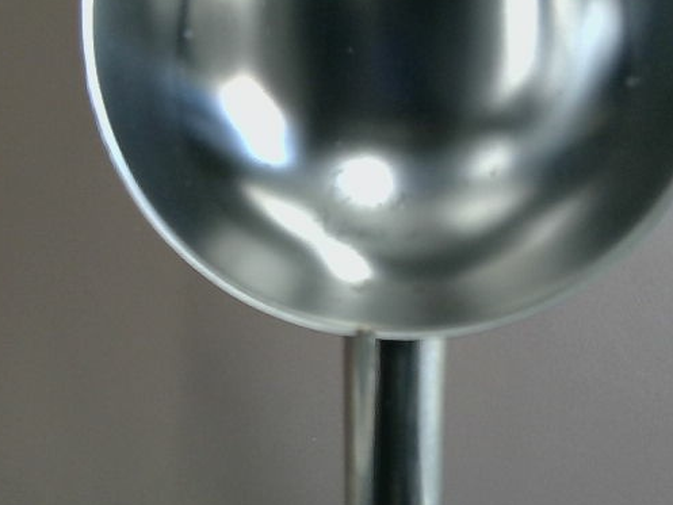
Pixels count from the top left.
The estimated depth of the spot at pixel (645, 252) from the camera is 34.8 cm.
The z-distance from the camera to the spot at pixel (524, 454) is 35.8 cm.
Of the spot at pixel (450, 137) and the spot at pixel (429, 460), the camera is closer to the spot at pixel (429, 460).
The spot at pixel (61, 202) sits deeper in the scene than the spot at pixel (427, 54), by 17.6 cm.
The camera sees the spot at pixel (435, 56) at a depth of 14.2 cm.
